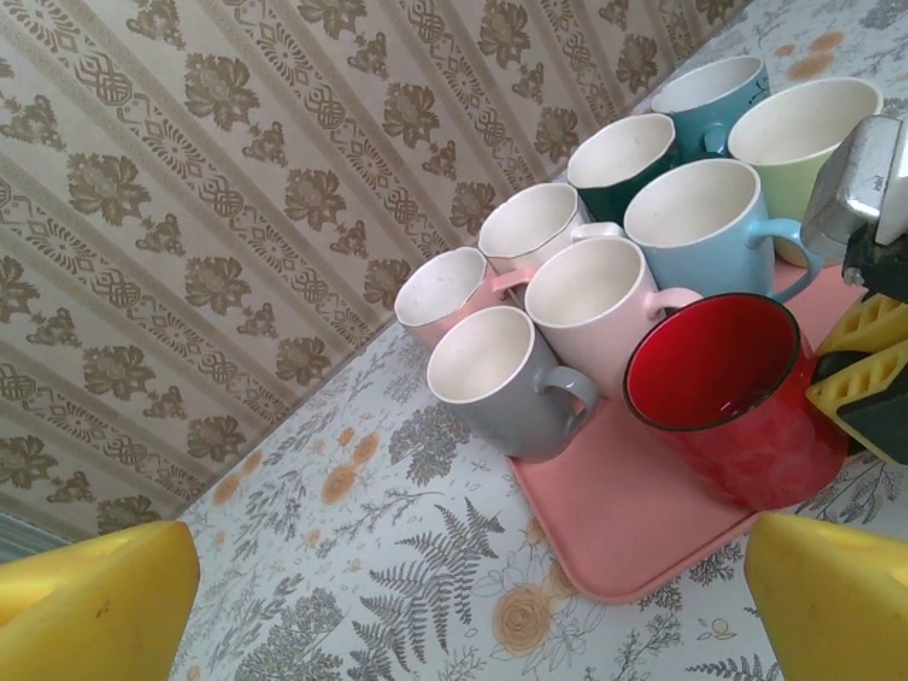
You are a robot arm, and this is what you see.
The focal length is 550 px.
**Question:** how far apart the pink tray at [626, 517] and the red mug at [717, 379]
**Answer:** Straight line: 4.0 in.

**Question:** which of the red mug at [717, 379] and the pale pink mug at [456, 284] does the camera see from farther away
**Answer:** It would be the pale pink mug.

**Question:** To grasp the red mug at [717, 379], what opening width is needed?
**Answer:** Maybe 3.3 in.

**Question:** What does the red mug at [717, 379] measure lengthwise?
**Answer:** Best guess, 4.6 in.

